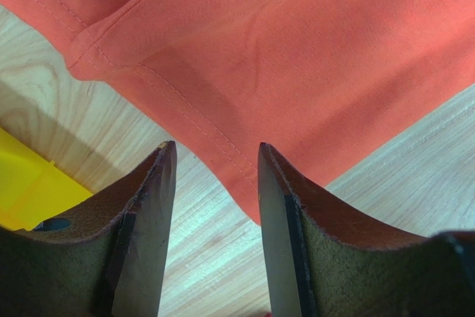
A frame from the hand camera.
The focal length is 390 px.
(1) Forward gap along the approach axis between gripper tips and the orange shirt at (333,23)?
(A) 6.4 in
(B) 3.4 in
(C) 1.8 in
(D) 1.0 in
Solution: C
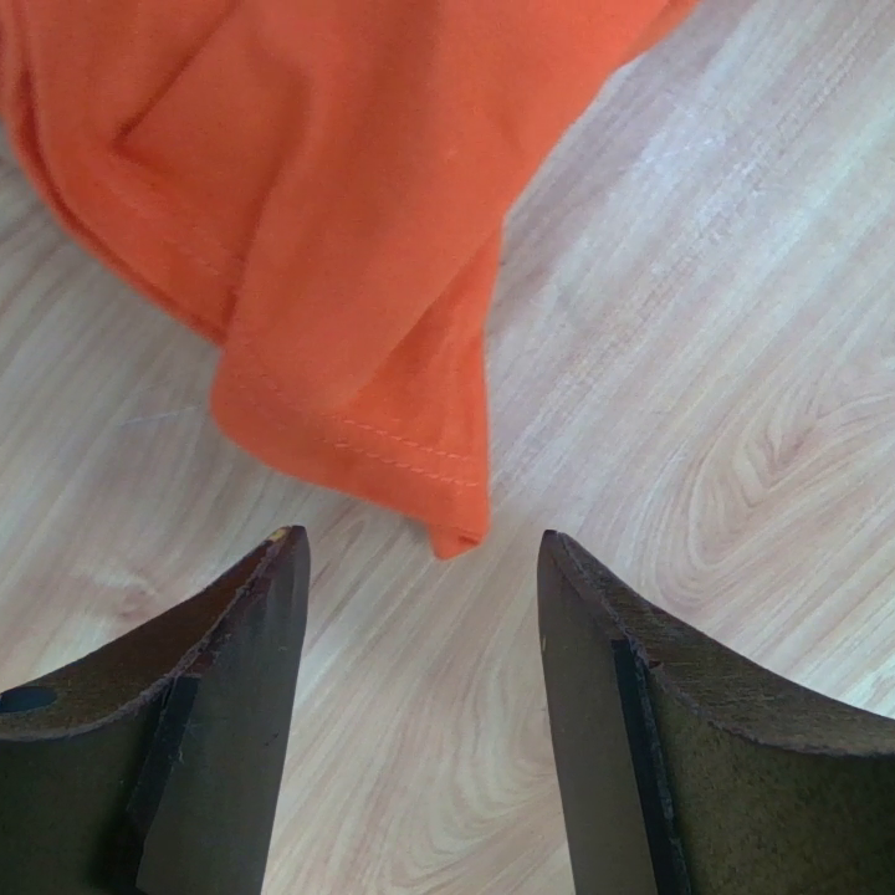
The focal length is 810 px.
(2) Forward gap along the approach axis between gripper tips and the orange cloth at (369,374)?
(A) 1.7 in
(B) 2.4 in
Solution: A
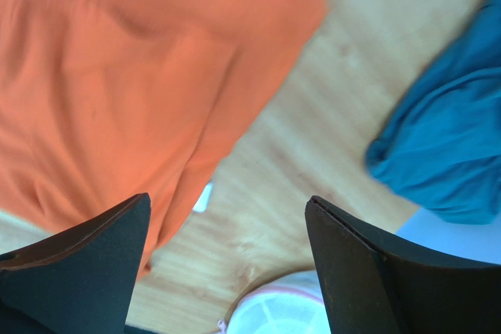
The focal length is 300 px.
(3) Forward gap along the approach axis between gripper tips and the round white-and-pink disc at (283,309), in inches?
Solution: 0.5 in
